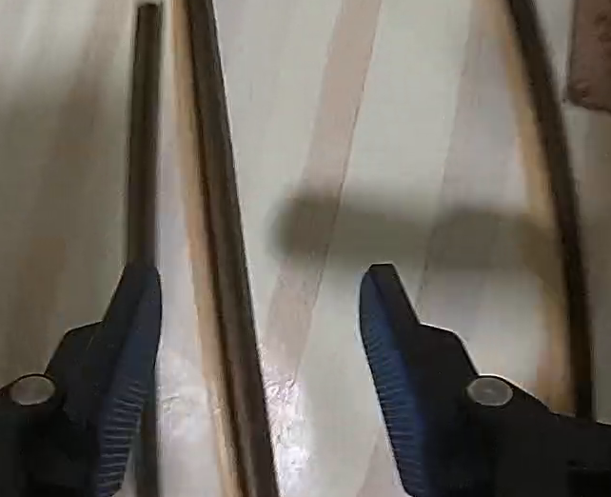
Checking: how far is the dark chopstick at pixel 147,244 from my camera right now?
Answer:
Roughly 17.9 centimetres.
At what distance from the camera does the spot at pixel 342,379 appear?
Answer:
Close to 17.0 centimetres.
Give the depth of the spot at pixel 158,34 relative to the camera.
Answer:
Roughly 17.9 centimetres.
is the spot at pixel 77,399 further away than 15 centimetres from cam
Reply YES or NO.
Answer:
NO.
